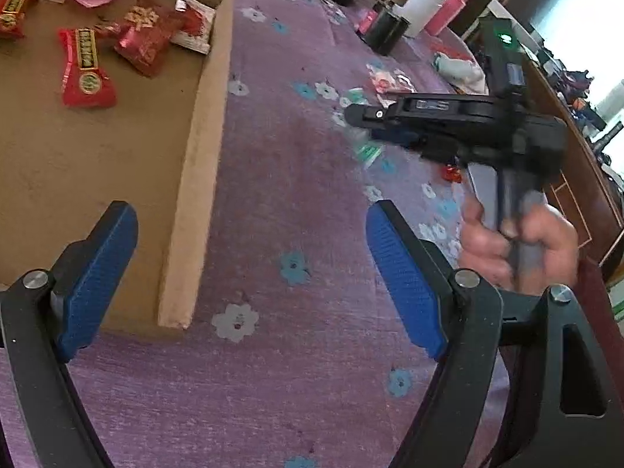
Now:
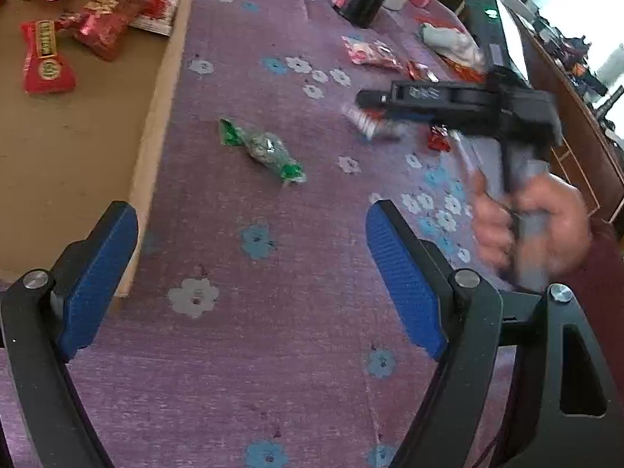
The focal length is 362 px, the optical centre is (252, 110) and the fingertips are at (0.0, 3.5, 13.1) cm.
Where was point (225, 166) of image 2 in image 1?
[263, 192]
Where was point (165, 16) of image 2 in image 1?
[203, 33]
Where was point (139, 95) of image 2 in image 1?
[178, 115]
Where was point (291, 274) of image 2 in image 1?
[323, 299]
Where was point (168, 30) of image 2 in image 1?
[206, 48]
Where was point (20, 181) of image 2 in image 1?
[60, 201]
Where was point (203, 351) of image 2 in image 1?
[244, 374]
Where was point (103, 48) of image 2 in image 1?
[143, 63]
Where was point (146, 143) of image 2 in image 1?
[189, 166]
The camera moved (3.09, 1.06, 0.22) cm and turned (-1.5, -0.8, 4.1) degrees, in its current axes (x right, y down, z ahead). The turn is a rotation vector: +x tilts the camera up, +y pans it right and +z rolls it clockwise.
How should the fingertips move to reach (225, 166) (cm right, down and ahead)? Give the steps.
In image 1: (263, 192)
Lens distortion: small
With the camera's turn undone = (263, 192) rotated by (1.5, 0.8, -4.1) degrees = (273, 181)
Shift in x = 273 - 225 = 48 px
Pixels from centre = 273 - 252 = 21 px
Depth = (focal length × move right - pixels from centre × move ahead) / shift = (362 × 3.09 - 21 × 0.22) / 48 = (1118.58 - 4.62) / 48 = 1113.96 / 48 = 23.2 cm
Right of the camera = (x - centre x) × depth / focal length = (225 - 252) × 23.2 / 362 = -1.7 cm
Down from the camera = (y - centre y) × depth / focal length = (166 - 110) × 23.2 / 362 = 3.6 cm
Offset = (right, down, depth) - fingertips = (-1.7, 3.6, 23.2) - (0.0, 3.5, 13.1) = (-1.7, 0.1, 10.1) cm
If I closed now, would that point be between the fingertips? no
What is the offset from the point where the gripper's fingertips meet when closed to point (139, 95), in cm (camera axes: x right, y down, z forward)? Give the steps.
In image 1: (178, 115)
Lens distortion: too large to triangulate
Estimated depth ≈ 23.2 cm
Right of the camera ≈ -7.5 cm
Down from the camera ≈ -1.0 cm
Offset = (right, down, depth) - fingertips = (-7.5, -1.0, 23.2) - (0.0, 3.5, 13.1) = (-7.5, -4.5, 10.1) cm
If I closed now, would that point be between the fingertips? no
